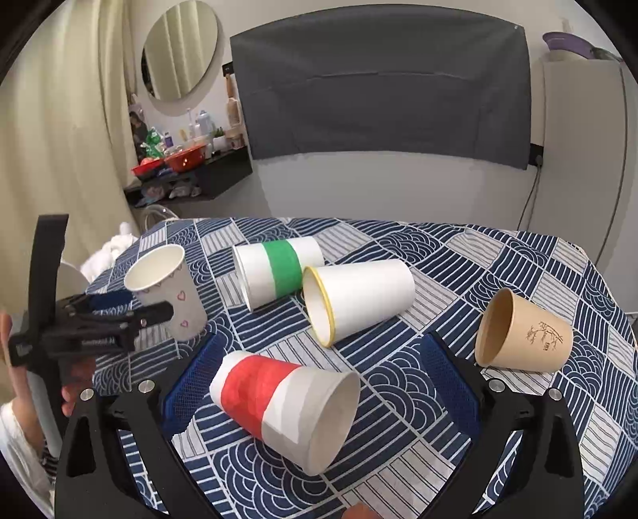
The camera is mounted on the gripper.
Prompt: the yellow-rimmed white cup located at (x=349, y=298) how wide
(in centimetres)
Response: Approx. 5.6 centimetres.

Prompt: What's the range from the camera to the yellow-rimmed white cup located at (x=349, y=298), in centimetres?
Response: Approx. 18.6 centimetres.

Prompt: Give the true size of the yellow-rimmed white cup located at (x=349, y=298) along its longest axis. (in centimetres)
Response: Approx. 10.5 centimetres.

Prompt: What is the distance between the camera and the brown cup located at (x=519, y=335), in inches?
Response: Approx. 5.1 inches.

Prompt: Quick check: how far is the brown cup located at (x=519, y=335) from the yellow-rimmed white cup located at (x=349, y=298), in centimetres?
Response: Approx. 14.0 centimetres.

